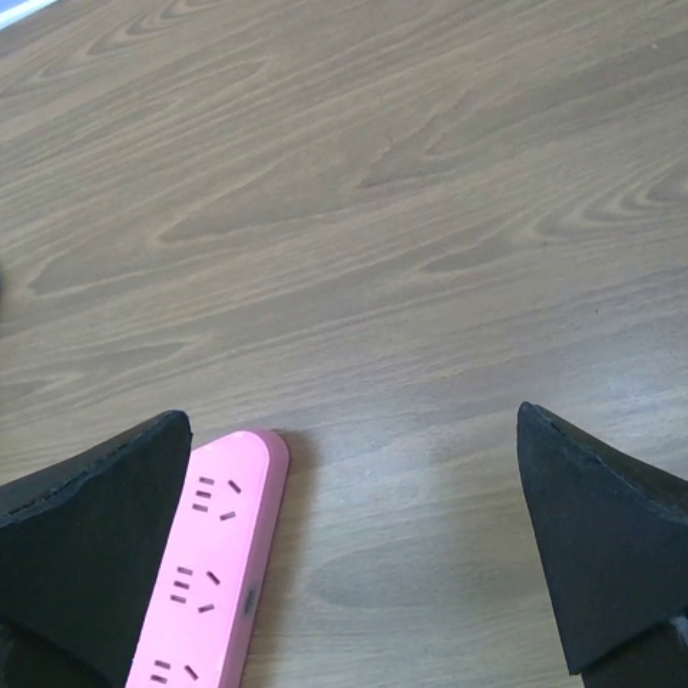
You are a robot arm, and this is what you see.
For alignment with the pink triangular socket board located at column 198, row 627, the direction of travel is left.
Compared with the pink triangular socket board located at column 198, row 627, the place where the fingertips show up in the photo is higher.
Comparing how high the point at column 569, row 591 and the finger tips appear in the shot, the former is lower.
